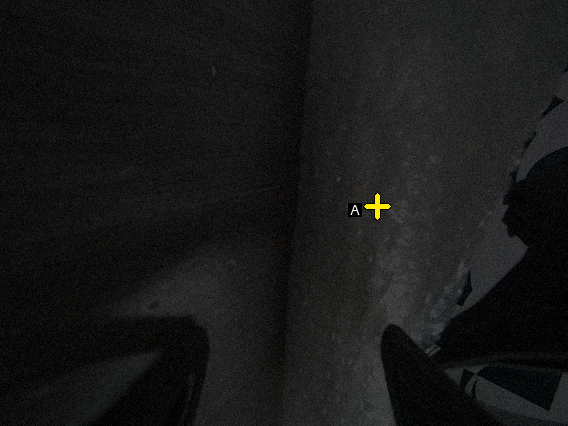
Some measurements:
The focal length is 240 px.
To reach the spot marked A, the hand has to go right.
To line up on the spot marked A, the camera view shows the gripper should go up.
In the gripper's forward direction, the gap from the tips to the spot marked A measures 17 millimetres.
